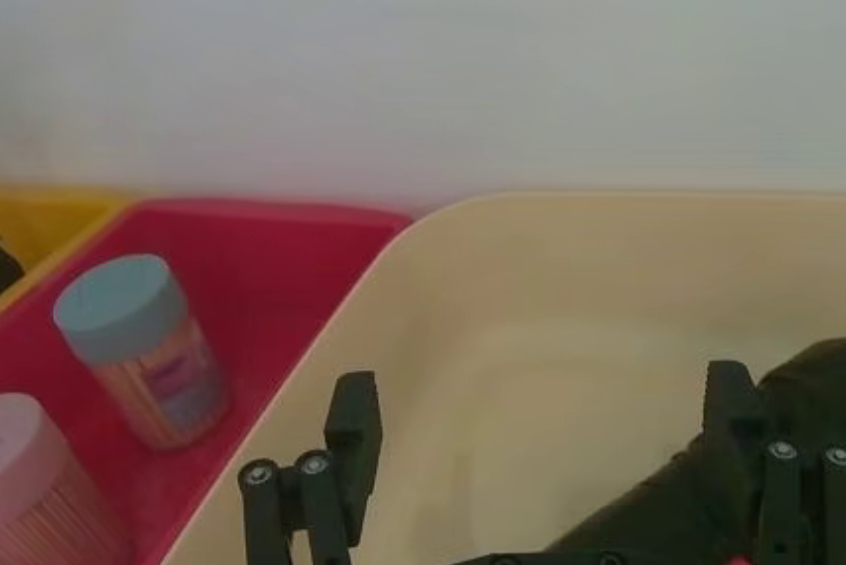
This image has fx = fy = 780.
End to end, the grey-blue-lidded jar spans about 8.9 centimetres.
